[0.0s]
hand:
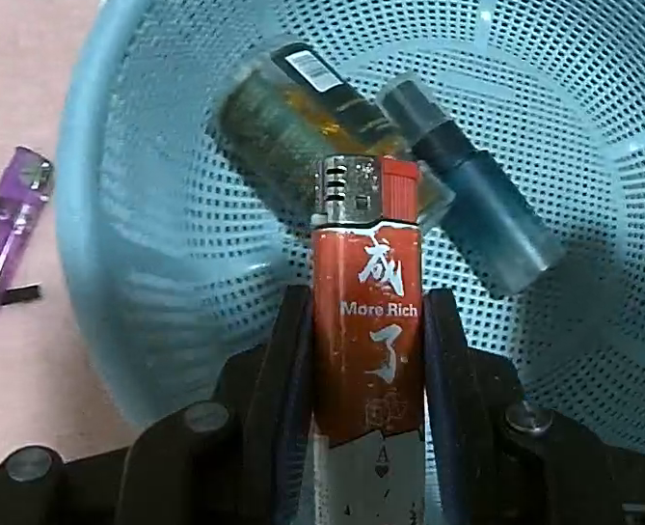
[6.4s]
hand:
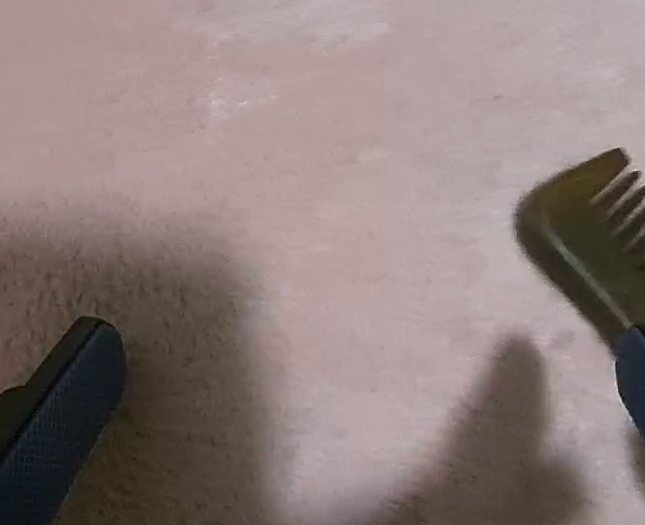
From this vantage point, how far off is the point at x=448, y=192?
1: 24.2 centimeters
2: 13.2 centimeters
2
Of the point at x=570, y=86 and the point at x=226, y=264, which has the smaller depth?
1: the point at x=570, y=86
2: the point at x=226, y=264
2
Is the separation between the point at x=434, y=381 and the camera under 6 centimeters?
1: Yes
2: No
2
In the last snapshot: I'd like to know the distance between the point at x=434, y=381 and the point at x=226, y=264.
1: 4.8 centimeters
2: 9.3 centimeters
1
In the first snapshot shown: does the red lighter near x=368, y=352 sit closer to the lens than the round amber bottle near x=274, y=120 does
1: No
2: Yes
2
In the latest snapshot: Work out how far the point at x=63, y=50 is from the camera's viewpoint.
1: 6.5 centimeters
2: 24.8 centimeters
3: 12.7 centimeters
3
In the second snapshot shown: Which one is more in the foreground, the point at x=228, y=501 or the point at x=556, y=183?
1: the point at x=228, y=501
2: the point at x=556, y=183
1
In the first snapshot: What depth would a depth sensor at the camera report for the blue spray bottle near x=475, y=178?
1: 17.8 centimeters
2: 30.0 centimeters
1
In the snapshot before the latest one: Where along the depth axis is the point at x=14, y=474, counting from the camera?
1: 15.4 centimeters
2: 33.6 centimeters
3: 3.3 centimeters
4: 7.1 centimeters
4
